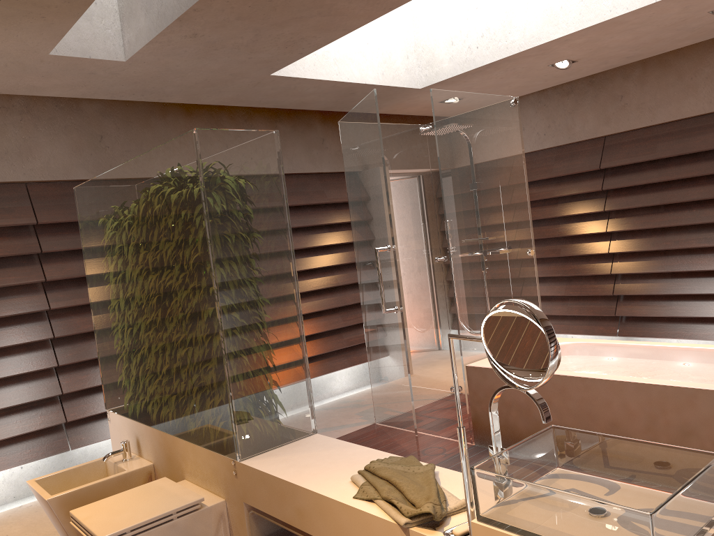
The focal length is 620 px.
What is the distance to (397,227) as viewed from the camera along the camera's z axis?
474cm

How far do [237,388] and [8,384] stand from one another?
8.24 feet

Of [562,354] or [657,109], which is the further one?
[657,109]

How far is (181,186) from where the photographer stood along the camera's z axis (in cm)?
230

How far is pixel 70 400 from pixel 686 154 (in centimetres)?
505

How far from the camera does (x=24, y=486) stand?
13.4 ft

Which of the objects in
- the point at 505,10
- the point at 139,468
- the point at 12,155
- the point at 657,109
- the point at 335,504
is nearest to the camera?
the point at 335,504

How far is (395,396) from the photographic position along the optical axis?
13.0 feet

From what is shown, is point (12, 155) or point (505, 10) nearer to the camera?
point (12, 155)

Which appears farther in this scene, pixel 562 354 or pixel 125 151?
pixel 125 151

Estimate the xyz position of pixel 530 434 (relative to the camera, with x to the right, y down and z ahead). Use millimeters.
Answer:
(983, 944, 3509)

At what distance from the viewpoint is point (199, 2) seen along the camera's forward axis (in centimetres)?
279

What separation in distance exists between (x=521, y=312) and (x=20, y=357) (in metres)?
3.78

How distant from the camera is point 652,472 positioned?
1419 millimetres

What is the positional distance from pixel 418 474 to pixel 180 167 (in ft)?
4.50

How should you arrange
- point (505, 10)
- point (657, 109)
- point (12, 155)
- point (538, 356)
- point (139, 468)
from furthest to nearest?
point (657, 109) → point (505, 10) → point (12, 155) → point (139, 468) → point (538, 356)

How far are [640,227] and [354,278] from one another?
254 centimetres

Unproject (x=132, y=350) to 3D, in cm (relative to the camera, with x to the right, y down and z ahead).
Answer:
(-106, 39, 291)

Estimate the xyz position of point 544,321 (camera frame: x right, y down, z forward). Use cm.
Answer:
(35, 10, 117)

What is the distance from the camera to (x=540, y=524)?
127 centimetres

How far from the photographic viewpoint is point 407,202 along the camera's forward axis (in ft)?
15.8

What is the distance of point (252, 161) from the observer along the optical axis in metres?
2.31

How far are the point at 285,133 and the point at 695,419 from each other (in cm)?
387
